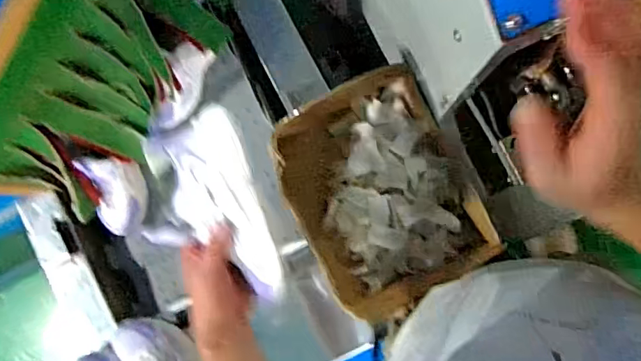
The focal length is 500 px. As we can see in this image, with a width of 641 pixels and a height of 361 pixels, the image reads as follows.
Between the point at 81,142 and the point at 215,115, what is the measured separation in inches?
15.70

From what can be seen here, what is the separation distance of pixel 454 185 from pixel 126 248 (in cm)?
59.4

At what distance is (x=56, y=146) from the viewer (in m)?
0.788

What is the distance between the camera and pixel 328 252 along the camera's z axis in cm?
81.3

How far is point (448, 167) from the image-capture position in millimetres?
776

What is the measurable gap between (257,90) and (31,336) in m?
1.538

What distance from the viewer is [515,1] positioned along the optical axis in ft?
1.099

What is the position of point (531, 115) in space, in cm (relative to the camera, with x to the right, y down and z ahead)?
(14.5, -4.5, 35.2)

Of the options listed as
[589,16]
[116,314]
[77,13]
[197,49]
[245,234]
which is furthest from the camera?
[116,314]

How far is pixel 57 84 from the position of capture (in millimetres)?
756

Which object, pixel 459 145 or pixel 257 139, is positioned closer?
pixel 459 145

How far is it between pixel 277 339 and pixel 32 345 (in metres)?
1.368

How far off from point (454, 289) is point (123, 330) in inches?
22.11

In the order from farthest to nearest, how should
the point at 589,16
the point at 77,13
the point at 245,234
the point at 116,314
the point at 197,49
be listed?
the point at 116,314
the point at 197,49
the point at 77,13
the point at 245,234
the point at 589,16

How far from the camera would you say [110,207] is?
89.4cm

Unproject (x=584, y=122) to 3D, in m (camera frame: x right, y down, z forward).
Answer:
(0.176, -0.039, 0.342)

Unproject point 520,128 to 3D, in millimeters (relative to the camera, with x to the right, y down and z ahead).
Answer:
(142, -37, 364)

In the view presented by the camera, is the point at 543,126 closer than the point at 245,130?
Yes

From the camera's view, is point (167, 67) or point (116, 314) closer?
point (167, 67)

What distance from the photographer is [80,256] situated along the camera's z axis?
89.2cm

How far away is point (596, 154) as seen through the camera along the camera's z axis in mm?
345

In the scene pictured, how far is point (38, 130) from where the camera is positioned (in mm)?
761

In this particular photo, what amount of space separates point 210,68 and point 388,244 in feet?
1.469
